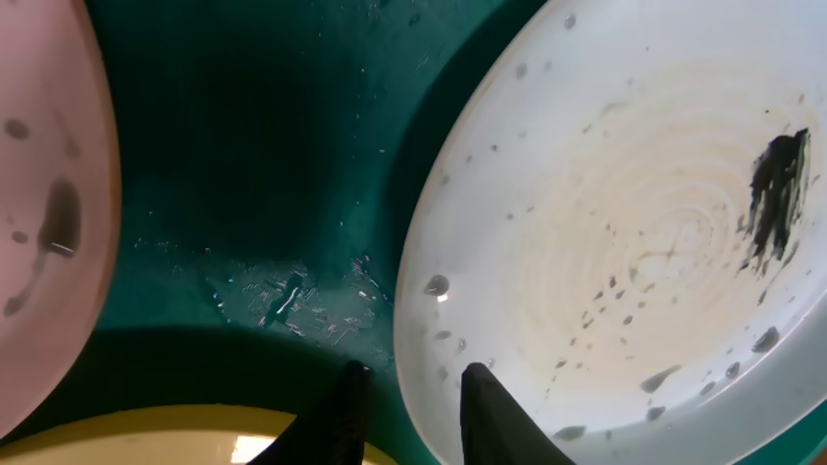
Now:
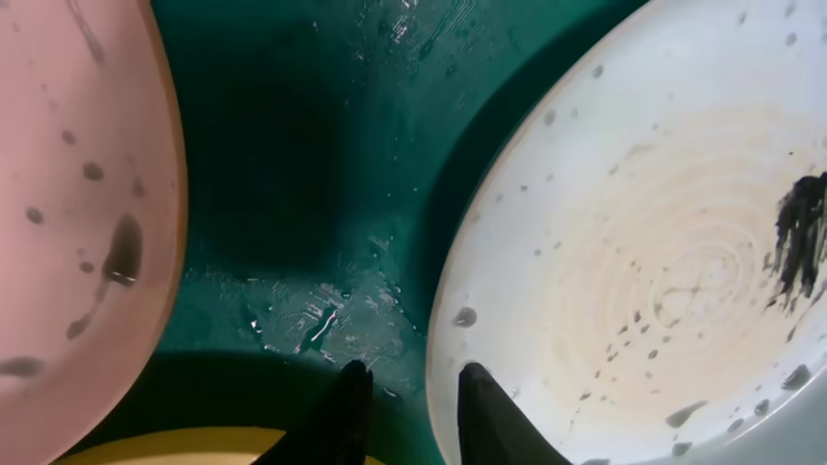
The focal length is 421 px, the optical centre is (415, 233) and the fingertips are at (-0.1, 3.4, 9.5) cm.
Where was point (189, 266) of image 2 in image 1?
[136, 236]
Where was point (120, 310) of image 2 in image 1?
[61, 284]
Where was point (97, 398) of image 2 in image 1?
[38, 378]
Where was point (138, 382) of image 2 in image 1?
[79, 362]
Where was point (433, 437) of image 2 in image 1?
[406, 411]
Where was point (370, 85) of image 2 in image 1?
[327, 36]
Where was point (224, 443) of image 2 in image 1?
[187, 421]
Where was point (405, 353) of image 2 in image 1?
[375, 324]
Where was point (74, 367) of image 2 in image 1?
[13, 347]
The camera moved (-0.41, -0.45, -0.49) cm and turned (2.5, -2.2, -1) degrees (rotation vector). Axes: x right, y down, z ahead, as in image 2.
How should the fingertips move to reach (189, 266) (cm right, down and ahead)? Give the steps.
In image 1: (136, 236)
Lens distortion: small
Without the rotation = (136, 236) rotated by (-2.5, 2.2, 1) degrees = (158, 249)
Parallax in x = 158 - 189 = -31 px
Pixels from centre = 158 - 415 = -257 px
Depth = (focal length * move right - pixels from centre * move ahead) / parallax = (421 * (-0.41) - (-257) * (-0.49)) / (-31) = (-172.61 - 125.93) / (-31) = -298.54 / (-31) = 9.6 cm
Right of the camera = (x - centre x) * depth / focal length = (189 - 415) * 9.6 / 421 = -5.2 cm
Down from the camera = (y - centre y) * depth / focal length = (266 - 233) * 9.6 / 421 = 0.8 cm
Offset = (right, down, depth) - fingertips = (-5.2, 0.8, 9.6) - (-0.1, 3.4, 9.5) = (-5.1, -2.6, 0.1) cm
Would the fingertips close on that exact spot? no
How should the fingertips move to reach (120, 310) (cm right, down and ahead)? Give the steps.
In image 1: (61, 284)
Lens distortion: small
Without the rotation = (61, 284) rotated by (-2.5, 2.2, 1) degrees = (85, 295)
Parallax in x = 85 - 120 = -35 px
Pixels from centre = 85 - 415 = -330 px
Depth = (focal length * move right - pixels from centre * move ahead) / parallax = (421 * (-0.41) - (-330) * (-0.49)) / (-35) = (-172.61 - 161.7) / (-35) = -334.31 / (-35) = 9.6 cm
Right of the camera = (x - centre x) * depth / focal length = (120 - 415) * 9.6 / 421 = -6.7 cm
Down from the camera = (y - centre y) * depth / focal length = (310 - 233) * 9.6 / 421 = 1.8 cm
Offset = (right, down, depth) - fingertips = (-6.7, 1.8, 9.6) - (-0.1, 3.4, 9.5) = (-6.6, -1.6, 0.1) cm
Would the fingertips close on that exact spot? no
